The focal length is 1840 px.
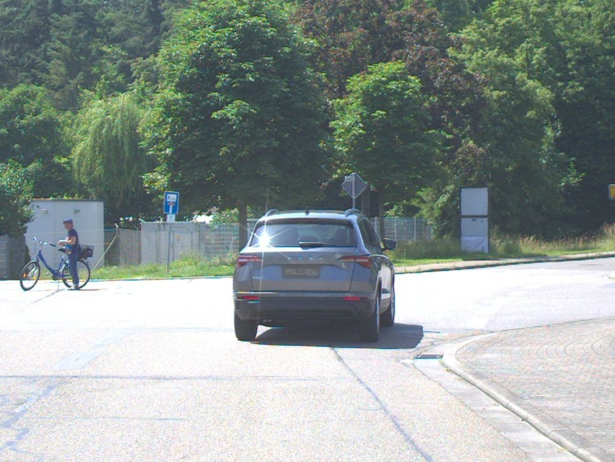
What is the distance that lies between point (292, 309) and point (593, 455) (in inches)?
393

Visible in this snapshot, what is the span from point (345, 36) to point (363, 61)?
1.51 metres

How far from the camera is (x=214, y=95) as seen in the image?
60.7 meters

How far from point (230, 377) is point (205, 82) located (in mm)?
44072

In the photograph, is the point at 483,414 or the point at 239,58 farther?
the point at 239,58

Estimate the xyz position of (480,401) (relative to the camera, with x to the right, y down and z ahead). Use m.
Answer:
(1.47, 1.44, 15.67)

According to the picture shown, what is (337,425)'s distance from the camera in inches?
539

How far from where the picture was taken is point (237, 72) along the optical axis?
5991cm

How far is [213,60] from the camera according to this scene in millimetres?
60837

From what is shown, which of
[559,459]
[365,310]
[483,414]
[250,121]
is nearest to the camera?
[559,459]

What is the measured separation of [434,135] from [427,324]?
40.8 metres

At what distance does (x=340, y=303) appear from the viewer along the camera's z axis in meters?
21.6

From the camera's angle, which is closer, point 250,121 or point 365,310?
point 365,310

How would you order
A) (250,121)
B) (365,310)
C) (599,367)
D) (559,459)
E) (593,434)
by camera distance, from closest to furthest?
(559,459) → (593,434) → (599,367) → (365,310) → (250,121)

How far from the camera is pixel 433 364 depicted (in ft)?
65.3

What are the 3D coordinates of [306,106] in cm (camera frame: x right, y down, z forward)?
(-4, -408, 6104)

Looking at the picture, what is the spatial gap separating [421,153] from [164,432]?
52.5m

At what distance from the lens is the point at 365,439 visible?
1287 cm

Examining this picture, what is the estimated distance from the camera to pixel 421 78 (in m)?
65.3

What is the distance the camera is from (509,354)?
2054 cm

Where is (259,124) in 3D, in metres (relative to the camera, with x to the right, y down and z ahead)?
(-1.55, -3.42, 59.61)

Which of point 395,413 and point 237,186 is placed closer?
point 395,413

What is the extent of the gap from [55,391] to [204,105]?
44647mm
